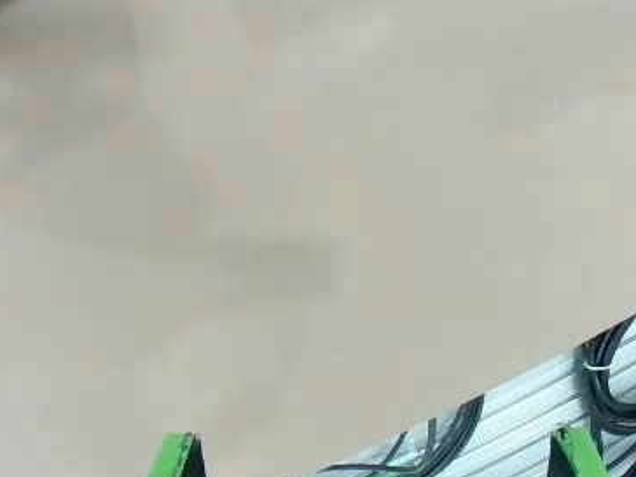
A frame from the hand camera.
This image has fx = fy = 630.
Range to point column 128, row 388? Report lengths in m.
Depth: 0.303 metres.
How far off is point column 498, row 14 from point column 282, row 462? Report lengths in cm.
My estimate is 25.6 centimetres.
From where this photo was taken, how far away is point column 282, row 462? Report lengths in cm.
About 33.5 centimetres.
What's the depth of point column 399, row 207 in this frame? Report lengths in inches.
About 11.5 inches from the camera.
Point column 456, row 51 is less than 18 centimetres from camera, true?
No
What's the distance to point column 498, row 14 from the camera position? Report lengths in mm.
Close to 265 millimetres.
